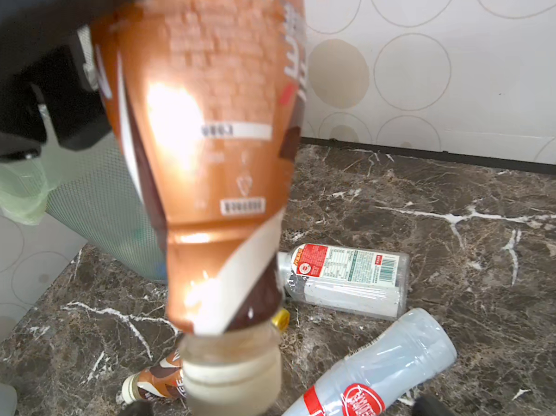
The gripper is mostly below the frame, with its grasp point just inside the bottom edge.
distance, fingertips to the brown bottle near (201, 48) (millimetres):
96
